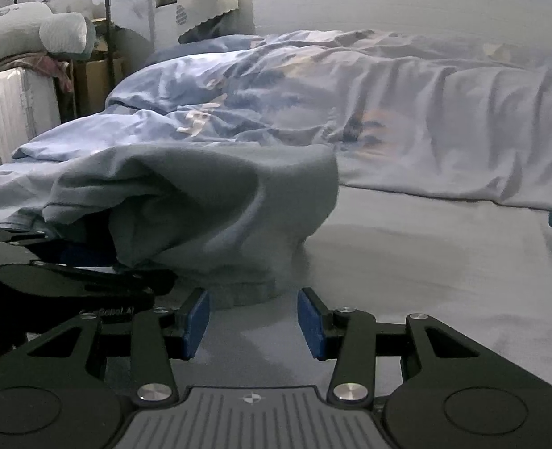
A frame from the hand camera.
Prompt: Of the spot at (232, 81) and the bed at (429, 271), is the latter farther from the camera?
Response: no

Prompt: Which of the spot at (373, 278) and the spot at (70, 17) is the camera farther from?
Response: The spot at (70, 17) is more distant.

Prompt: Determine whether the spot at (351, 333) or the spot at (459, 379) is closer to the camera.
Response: Closer: the spot at (459, 379)

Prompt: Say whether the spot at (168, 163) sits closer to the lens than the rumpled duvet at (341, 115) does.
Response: yes

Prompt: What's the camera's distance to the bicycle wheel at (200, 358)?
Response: I can't answer that: there isn't a bicycle wheel in the photo.

